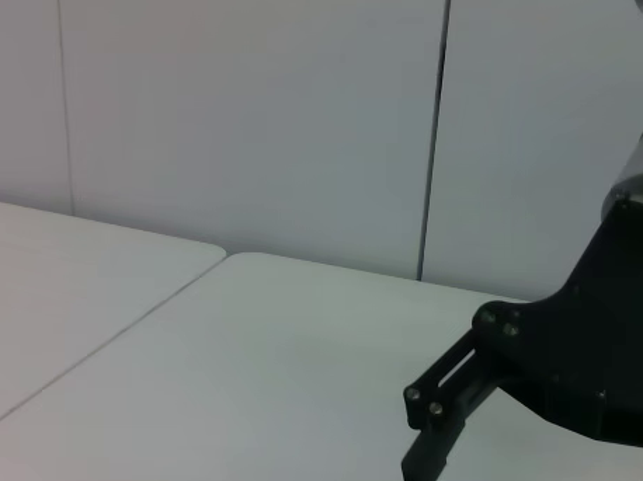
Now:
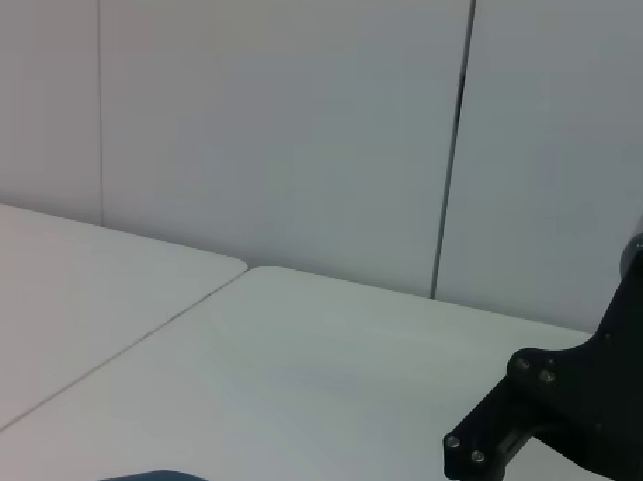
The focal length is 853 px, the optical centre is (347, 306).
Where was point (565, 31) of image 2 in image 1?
out of view
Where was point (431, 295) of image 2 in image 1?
[418, 276]
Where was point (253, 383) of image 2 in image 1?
[234, 381]
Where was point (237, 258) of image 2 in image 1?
[216, 245]
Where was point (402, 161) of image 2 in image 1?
[382, 138]
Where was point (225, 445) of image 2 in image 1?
[206, 452]
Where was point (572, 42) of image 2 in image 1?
[557, 6]
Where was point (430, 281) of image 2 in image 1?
[416, 262]
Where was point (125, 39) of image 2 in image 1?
[85, 19]
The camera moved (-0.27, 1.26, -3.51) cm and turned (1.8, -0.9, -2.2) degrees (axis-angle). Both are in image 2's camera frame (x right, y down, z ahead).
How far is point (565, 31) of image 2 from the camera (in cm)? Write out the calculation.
Match in image 1: out of view, so can't triangulate
Estimated depth ≈ 76.2 cm
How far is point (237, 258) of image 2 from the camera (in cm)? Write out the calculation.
Match in image 1: (216, 245)
Lens distortion: small
With the camera's turn undone = (216, 245) rotated by (-1.8, 0.9, 2.2) degrees = (232, 267)
Disparity in y = 267 − 258 = 9 px, too small to triangulate
Estimated depth ≈ 93.8 cm
